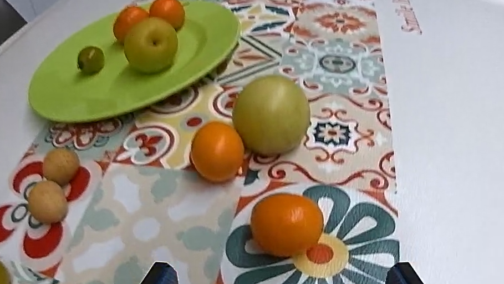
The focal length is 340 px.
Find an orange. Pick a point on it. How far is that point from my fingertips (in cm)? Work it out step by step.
Where the fingertips would meet: at (284, 267), depth ≈ 12.9 cm
Orange: at (287, 222), depth ≈ 15.9 cm
Forward = object depth − fingertip depth = 15.9 − 12.9 = 3.0 cm
Right of the fingertips ≈ 0.2 cm
Down from the fingertips ≈ -1.3 cm
Straight-line distance = √(forward² + right² + down²) = √(3.0² + 0.2² + (-1.3)²) = 3.3 cm
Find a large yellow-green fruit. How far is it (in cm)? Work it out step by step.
Location: (271, 112)
Opposite edges: (252, 82), (292, 149)
Size in pixels = √((292 − 252)² + (149 − 82)²) = 78 px
Actual size ≈ 4.8 cm
Depth = focal length × actual size ÷ size in pixels = 340 × 4.8 ÷ 78 = 20.9 cm
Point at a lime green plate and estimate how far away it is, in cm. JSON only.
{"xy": [62, 94], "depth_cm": 26.6}
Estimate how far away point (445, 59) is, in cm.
30.2
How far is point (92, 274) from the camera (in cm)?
16.7
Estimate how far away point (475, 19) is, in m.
0.380
